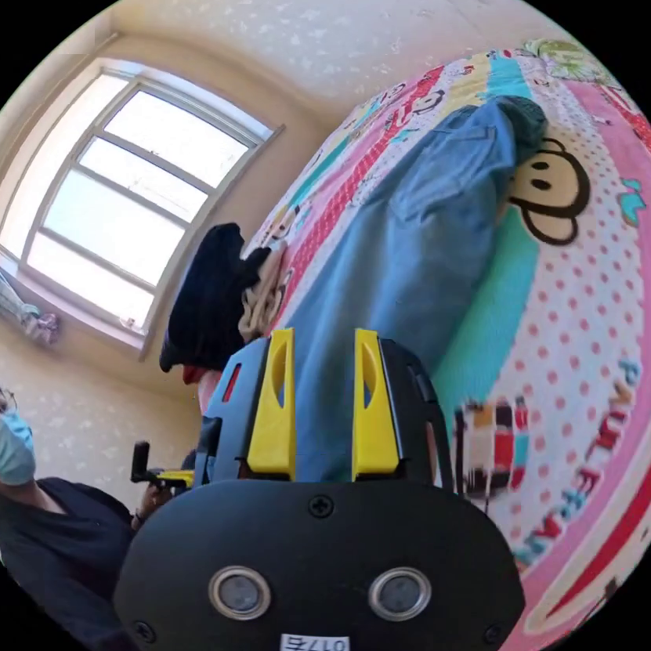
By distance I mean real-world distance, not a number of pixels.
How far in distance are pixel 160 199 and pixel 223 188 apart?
1.520 ft

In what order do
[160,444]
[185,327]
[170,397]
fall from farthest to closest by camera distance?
[170,397] → [160,444] → [185,327]

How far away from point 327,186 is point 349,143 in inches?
10.63

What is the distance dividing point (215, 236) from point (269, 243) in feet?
0.689

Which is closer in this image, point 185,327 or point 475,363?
point 475,363

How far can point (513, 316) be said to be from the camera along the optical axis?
0.432ft

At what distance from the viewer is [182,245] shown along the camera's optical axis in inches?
47.13

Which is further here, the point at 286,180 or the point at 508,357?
the point at 286,180

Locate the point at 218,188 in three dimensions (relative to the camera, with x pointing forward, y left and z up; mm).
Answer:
(1211, 705, 927)

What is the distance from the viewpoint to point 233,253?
48.9 cm

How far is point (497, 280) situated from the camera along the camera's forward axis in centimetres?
15.0

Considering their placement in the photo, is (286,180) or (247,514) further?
(286,180)

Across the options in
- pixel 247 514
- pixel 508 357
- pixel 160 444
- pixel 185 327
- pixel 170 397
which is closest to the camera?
pixel 247 514

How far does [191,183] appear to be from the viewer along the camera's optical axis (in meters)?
1.141

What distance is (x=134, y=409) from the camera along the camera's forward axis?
3.193ft

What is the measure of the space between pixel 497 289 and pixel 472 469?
137mm

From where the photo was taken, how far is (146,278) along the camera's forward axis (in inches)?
46.23

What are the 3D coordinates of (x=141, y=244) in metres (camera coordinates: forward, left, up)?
(1.101, 1.217, 0.563)

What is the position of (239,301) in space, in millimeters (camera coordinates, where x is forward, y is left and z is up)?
(447, 183, 53)

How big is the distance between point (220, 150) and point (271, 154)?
1.418 ft

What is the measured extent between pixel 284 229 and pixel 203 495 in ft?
2.204

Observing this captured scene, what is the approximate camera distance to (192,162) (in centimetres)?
110.6

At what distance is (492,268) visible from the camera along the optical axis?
15.6 cm
